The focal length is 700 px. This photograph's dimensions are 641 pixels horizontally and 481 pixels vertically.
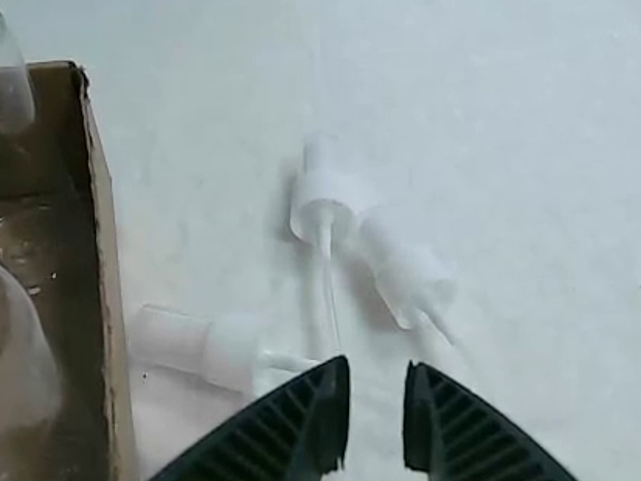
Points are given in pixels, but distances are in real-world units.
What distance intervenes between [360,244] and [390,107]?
8.7 cm

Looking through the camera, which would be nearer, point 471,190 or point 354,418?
point 354,418

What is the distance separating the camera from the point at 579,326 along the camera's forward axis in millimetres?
240

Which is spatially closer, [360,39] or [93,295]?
[93,295]

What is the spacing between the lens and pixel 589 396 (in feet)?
0.731

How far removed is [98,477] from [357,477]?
0.074 meters

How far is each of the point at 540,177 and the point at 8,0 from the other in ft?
0.863

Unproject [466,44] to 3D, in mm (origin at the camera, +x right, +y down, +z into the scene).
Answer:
(72, -97, 344)

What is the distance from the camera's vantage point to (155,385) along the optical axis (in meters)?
0.226

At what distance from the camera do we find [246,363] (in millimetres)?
209

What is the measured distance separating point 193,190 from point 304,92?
0.074 m

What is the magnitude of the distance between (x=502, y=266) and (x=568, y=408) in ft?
0.197

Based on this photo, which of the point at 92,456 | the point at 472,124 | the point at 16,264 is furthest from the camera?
the point at 472,124

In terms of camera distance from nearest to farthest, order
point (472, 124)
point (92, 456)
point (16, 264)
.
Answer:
1. point (92, 456)
2. point (16, 264)
3. point (472, 124)

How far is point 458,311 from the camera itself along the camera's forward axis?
0.244 meters

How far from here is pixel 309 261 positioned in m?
0.258

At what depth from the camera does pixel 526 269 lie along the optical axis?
0.256 m

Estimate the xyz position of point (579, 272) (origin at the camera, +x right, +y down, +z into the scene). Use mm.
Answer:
(97, 12, 255)

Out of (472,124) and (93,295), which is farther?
(472,124)

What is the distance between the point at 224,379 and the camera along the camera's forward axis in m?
0.214

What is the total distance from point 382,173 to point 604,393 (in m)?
0.123

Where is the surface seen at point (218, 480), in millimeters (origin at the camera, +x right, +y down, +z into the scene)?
(-15, 34, 101)

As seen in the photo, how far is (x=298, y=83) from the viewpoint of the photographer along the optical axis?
323mm
